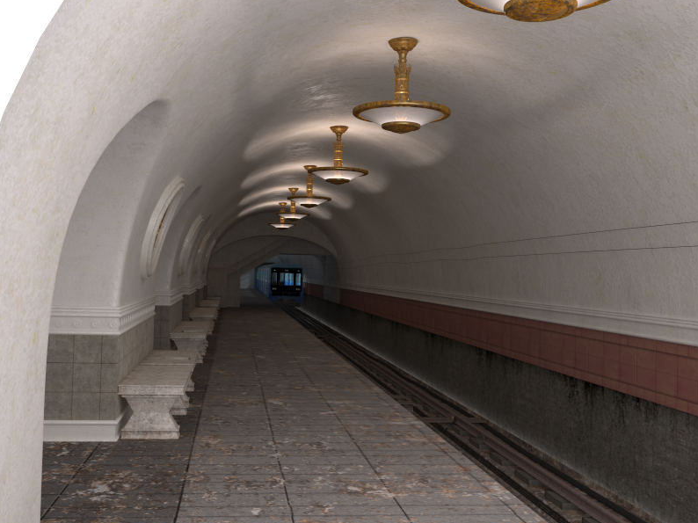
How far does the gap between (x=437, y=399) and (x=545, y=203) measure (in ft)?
23.3

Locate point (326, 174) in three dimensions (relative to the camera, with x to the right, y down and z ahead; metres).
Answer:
(-0.36, -1.41, 12.60)

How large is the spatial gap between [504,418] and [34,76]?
11.6 meters

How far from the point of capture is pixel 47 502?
520 cm

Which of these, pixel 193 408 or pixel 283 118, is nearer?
pixel 193 408

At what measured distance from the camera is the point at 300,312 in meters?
49.5

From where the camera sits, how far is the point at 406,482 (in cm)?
604

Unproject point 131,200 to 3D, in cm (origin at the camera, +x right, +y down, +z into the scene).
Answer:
(-196, -55, 695)

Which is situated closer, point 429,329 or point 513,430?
point 513,430

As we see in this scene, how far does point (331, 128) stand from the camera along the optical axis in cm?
1280

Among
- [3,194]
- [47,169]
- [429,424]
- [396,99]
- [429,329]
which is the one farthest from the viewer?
[429,329]

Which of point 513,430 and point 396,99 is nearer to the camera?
point 396,99

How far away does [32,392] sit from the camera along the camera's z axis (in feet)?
13.6

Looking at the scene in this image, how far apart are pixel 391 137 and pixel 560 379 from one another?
4.77 m

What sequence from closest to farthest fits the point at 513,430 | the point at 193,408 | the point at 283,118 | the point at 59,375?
the point at 59,375 < the point at 193,408 < the point at 283,118 < the point at 513,430

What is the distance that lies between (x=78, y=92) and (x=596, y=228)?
7263mm

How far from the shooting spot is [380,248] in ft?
75.3

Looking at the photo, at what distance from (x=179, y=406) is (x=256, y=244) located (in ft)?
79.7

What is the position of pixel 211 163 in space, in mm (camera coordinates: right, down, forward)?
(-1897, -1358, 10678)

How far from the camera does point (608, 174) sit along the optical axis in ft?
28.4

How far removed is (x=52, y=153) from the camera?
3.69 metres

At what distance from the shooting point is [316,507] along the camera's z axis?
17.4ft

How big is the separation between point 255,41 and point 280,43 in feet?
1.97
